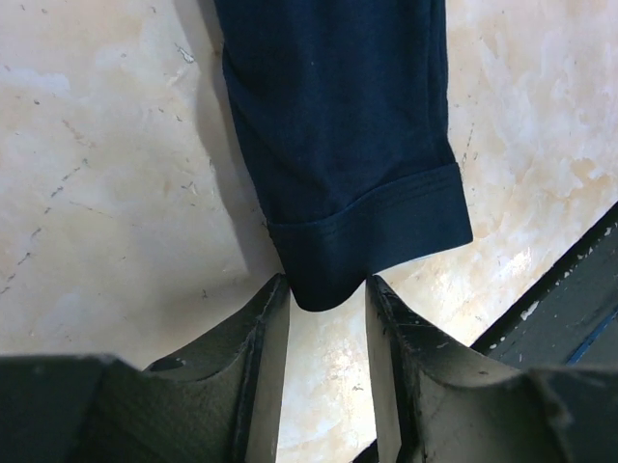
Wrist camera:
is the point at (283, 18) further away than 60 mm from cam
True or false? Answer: True.
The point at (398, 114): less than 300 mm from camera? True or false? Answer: True.
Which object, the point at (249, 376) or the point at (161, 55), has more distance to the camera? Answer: point at (161, 55)
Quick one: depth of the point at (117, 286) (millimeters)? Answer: 127
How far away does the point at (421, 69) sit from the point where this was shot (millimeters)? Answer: 143
